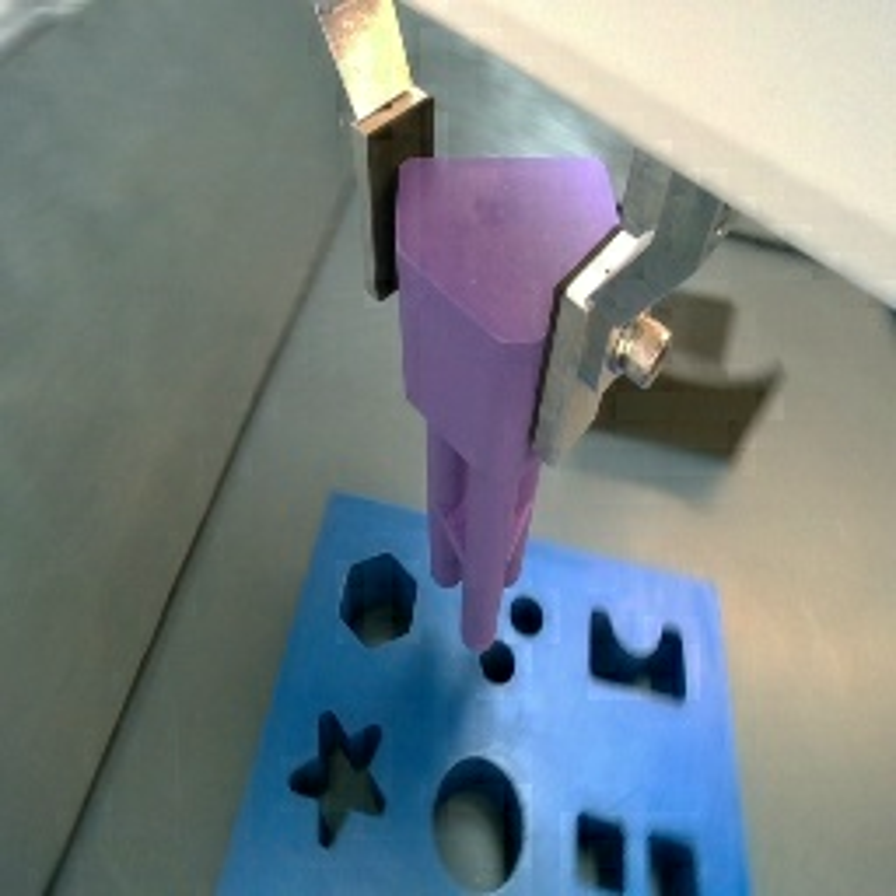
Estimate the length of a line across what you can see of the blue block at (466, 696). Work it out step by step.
Real span ≈ 22.7 cm
Edge pixels: (278, 696), (726, 696)
Apparent span = 726 - 278 = 448 px
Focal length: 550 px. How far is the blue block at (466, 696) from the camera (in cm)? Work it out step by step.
Distance from the camera = focal length · real span / apparent span = 550 · 22.7 / 448 = 27.9 cm
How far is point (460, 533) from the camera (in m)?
0.204
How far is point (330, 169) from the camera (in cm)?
54.4
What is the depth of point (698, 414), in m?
0.393
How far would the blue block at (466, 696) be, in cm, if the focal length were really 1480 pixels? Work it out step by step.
Distance from the camera = focal length · real span / apparent span = 1480 · 22.7 / 448 = 75.0 cm
